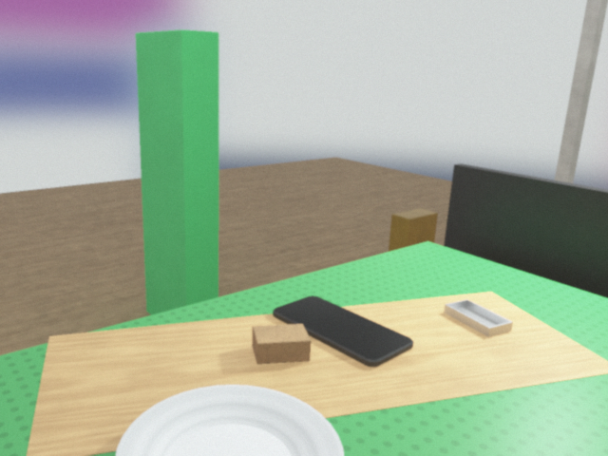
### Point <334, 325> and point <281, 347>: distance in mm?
93 millimeters

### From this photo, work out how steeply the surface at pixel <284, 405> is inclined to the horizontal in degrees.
20 deg

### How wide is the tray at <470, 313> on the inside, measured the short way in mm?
32 millimeters

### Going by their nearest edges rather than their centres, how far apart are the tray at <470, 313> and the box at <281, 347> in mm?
197 millimeters

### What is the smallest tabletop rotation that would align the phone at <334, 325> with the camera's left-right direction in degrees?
45 deg

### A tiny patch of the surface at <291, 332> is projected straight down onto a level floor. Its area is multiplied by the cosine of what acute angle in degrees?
0 deg

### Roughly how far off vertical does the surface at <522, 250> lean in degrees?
0 deg

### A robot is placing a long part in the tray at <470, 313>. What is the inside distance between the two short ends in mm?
63 millimeters

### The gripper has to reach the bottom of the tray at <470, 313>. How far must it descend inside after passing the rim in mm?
9 millimeters

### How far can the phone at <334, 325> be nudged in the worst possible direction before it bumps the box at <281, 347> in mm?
17 millimeters

